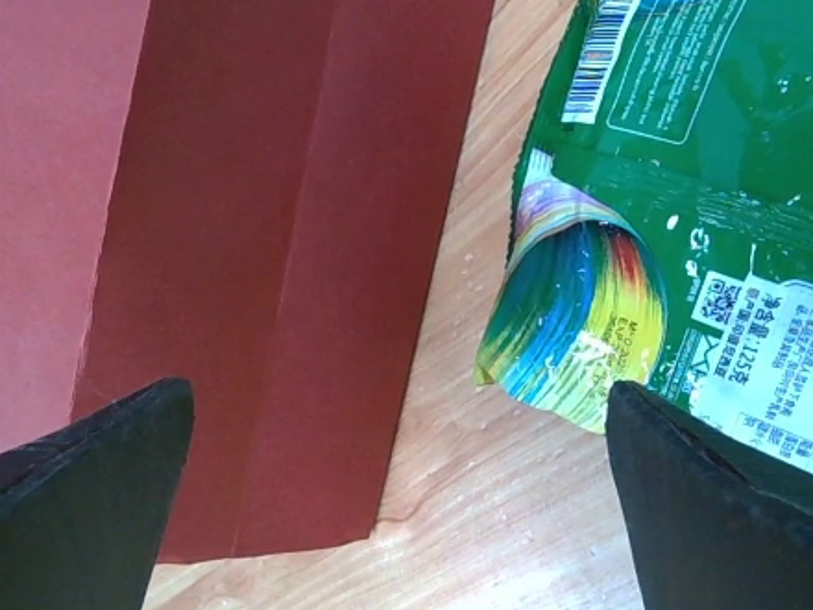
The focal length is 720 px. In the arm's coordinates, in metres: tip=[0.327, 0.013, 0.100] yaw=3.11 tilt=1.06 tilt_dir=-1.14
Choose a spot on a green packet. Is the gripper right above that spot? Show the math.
Green packet: pixel (771, 169)
Spot straight below the gripper: (535, 382)
Offset right in the picture ≈ 0.060 m
Offset up in the picture ≈ 0.050 m
Picture right, in the arm's axes = (cos(yaw), sin(yaw)) = (cos(3.11), sin(3.11)) = (-1.000, 0.032)
Picture up, in the arm's axes = (-sin(yaw), cos(yaw)) = (-0.032, -1.000)
Move = offset right × picture right + offset up × picture up = 0.060 × (-1.000, 0.032) + 0.050 × (-0.032, -1.000) = (-0.062, -0.048) m
Target = tip + move = (0.327, 0.013) + (-0.062, -0.048) = (0.265, -0.035) m
Length of the move = √((-0.062)² + (-0.048)²) = 0.078 m
Lined up (within 0.02 m)? 0.078 ≥ 0.02, so no
